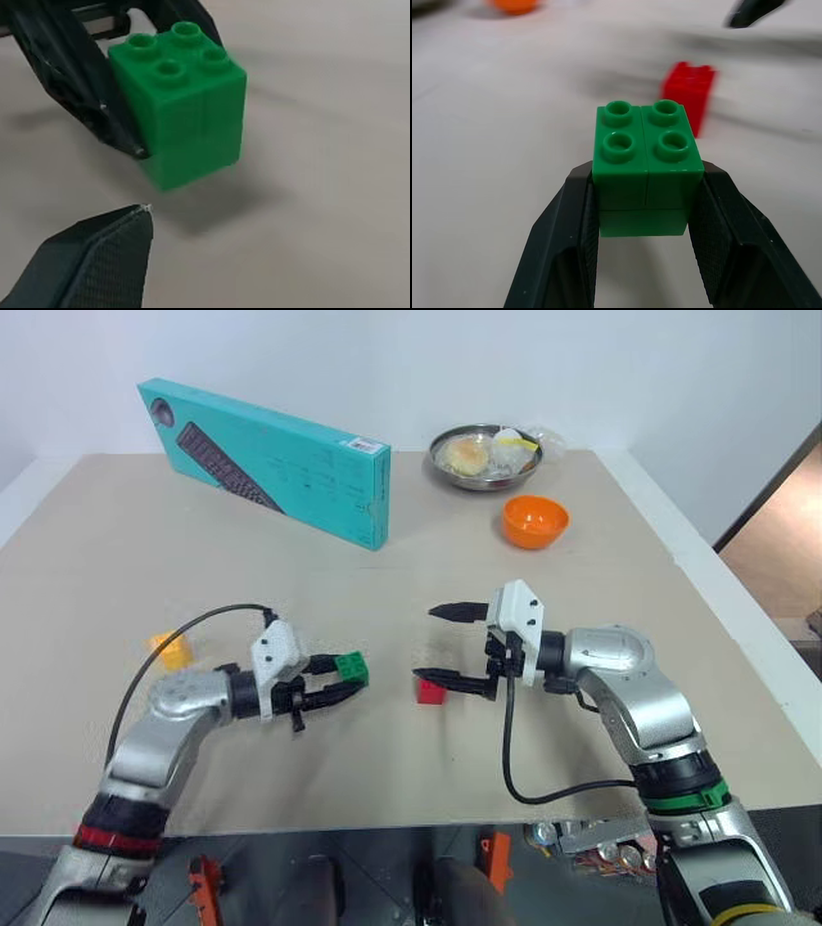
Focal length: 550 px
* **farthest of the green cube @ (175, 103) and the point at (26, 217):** The point at (26, 217).
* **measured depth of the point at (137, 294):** 10 centimeters.
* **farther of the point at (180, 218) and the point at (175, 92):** The point at (180, 218).
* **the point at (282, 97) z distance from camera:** 28 centimeters.
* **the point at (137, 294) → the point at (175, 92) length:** 8 centimeters.
